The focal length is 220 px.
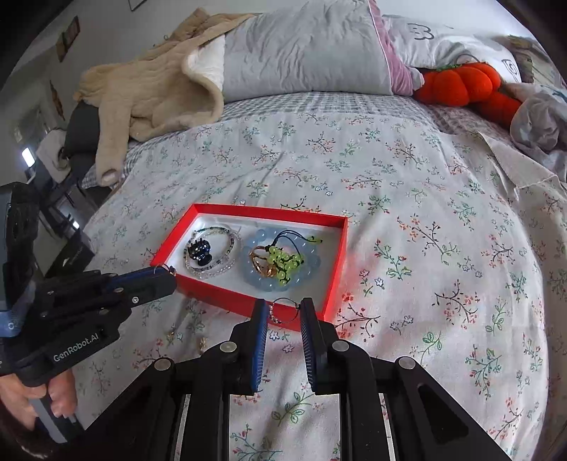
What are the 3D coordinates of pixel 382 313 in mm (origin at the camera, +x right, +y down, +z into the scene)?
(89, 58, 179)

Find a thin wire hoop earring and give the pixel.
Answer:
(283, 312)

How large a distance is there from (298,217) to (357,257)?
7.4 centimetres

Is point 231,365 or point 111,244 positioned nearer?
point 231,365

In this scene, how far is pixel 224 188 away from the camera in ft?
1.10

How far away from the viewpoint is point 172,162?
51.4 cm

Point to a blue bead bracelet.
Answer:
(253, 275)

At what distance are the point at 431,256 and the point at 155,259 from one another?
0.29 m

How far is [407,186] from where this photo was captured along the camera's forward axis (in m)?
0.26

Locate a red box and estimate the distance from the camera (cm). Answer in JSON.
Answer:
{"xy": [269, 211], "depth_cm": 20.9}

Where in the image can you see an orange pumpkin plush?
(460, 84)

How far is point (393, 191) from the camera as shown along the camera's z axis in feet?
0.85

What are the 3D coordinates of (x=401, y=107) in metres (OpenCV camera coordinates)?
(0.301, -0.366, 0.415)

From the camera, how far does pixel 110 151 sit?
62.0 centimetres

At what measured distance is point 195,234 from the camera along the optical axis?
0.23 metres

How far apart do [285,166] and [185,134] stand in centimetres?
34.3

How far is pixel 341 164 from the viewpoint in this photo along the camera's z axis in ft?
1.13

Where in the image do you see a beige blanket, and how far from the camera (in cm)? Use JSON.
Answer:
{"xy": [141, 95], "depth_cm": 64.3}

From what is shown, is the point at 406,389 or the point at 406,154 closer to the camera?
the point at 406,389

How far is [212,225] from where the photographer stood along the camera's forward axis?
0.789 feet

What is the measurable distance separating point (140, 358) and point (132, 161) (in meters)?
0.73

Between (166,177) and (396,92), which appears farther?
(396,92)

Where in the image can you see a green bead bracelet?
[283,262]
